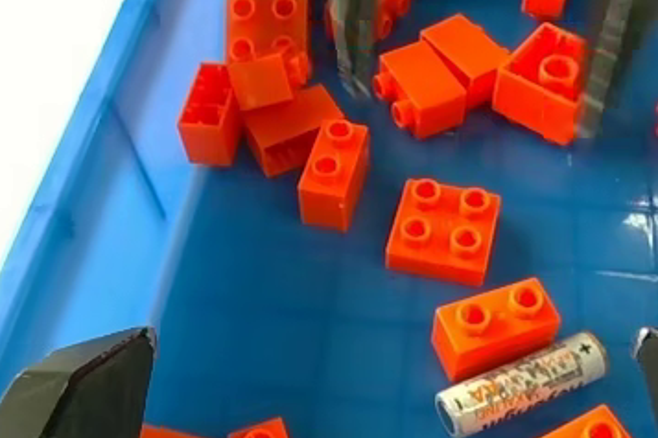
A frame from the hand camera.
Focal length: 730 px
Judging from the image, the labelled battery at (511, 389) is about 1.9 inches long.
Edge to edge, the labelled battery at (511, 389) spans 0.5 inches.
